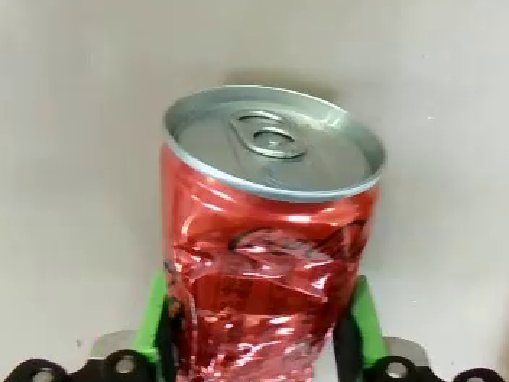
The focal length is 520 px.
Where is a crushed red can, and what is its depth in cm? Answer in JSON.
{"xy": [269, 255], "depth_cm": 10.6}
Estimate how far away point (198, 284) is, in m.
0.11
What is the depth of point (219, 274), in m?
0.11
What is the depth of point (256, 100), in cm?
12.4
